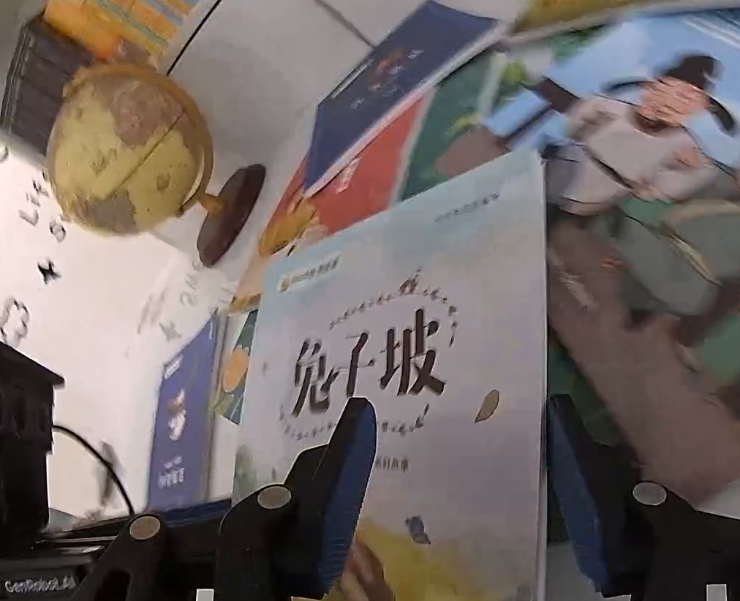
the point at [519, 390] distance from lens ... 12cm
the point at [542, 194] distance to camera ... 14cm
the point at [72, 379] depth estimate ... 141cm
